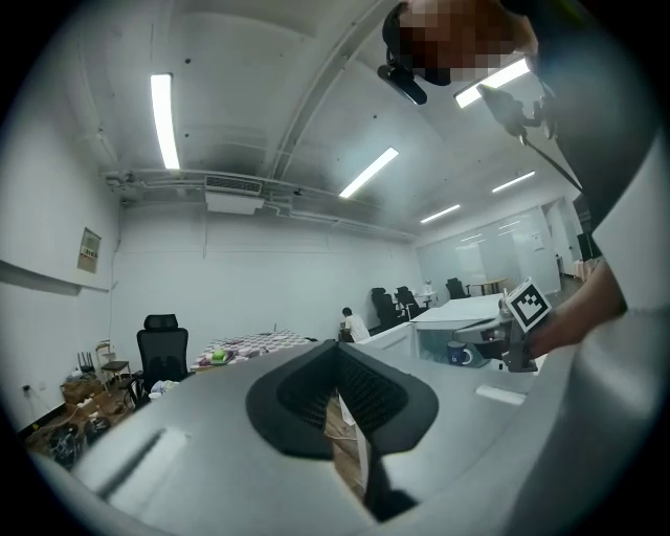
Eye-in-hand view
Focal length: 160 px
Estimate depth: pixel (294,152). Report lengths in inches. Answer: 89.1 inches.
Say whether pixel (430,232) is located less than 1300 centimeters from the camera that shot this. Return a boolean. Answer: True
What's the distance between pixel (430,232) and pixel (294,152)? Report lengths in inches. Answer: 212.9 inches.
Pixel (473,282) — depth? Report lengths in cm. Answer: 407.9 centimeters.
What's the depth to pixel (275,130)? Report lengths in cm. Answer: 185.3 centimeters.
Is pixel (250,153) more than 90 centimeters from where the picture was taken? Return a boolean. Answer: True
